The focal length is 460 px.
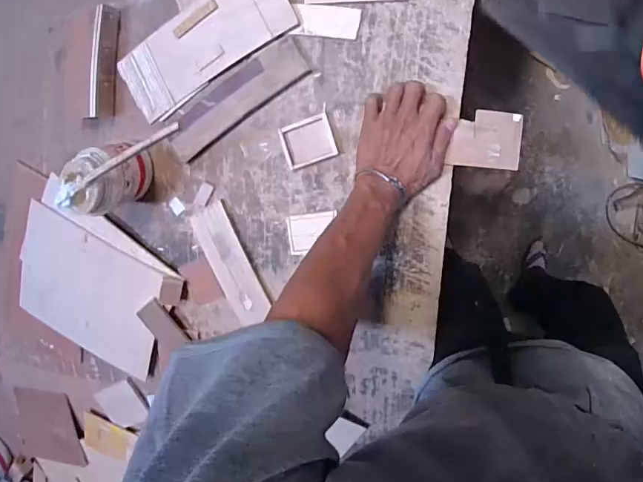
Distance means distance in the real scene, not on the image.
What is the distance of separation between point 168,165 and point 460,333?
1145mm

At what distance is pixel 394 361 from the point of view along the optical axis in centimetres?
62.6

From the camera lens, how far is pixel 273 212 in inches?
23.20

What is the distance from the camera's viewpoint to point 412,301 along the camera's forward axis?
23.50 inches

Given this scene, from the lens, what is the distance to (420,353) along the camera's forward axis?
2.036ft

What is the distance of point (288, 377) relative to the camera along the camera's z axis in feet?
0.933

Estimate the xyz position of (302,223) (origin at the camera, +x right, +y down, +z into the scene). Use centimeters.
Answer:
(-2.4, -2.2, 57.1)

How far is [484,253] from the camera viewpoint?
1.332 metres

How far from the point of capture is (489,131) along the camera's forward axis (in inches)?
20.74

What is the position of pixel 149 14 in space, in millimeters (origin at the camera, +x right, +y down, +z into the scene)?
(-258, -293, 536)

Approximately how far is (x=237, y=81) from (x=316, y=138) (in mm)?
126

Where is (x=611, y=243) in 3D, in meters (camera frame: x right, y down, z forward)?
(0.934, 0.005, 1.267)

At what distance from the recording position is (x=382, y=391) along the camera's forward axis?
639 millimetres

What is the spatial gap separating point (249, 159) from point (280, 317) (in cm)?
27.8

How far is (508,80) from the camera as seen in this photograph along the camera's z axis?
4.097ft
